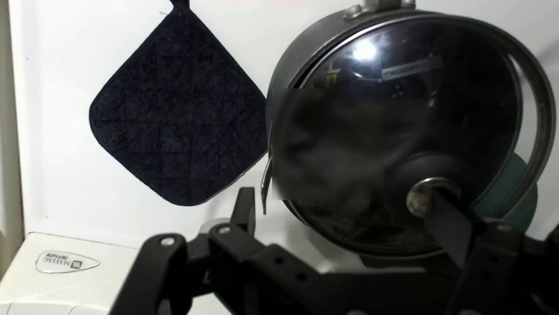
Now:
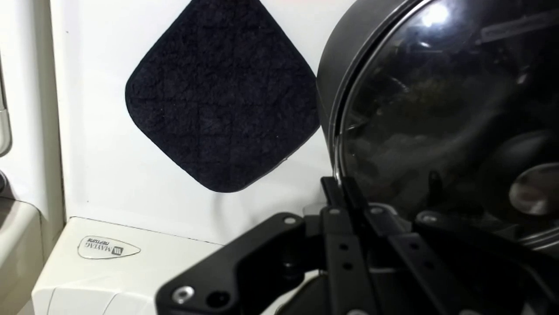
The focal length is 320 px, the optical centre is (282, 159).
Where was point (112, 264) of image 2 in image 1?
[70, 278]
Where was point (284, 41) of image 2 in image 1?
[237, 70]
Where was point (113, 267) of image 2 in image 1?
[71, 281]
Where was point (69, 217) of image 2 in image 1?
[27, 232]
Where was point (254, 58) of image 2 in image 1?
[210, 84]
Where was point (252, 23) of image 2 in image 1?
[207, 54]
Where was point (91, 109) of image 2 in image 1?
[53, 128]
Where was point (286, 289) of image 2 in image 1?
on the gripper
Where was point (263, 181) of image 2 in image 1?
[222, 195]
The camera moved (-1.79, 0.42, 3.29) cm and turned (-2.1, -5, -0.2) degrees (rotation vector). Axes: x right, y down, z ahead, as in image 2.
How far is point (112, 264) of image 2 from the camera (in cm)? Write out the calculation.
Same point in image 1: (70, 278)
Lens distortion: small
Without the rotation = (70, 278) rotated by (2.1, 5, 0.2) degrees = (110, 259)
Parallax in y = 259 − 264 = -5 px, too small to triangulate
Depth by eye ≈ 35.6 cm
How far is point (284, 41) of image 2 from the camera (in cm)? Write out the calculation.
Same point in image 1: (237, 70)
Lens distortion: small
Without the rotation = (237, 70) rotated by (2.1, 5, 0.2) degrees = (265, 58)
Parallax in x = 265 − 284 = -19 px
Pixels from centre = 265 − 282 = -17 px
Depth = (focal length × move right − pixels from centre × move ahead) / parallax = (320 × (-1.79) − (-17) × 3.29) / (-19) = (-572.8 − (-55.93)) / (-19) = -516.87 / (-19) = 27.2 cm
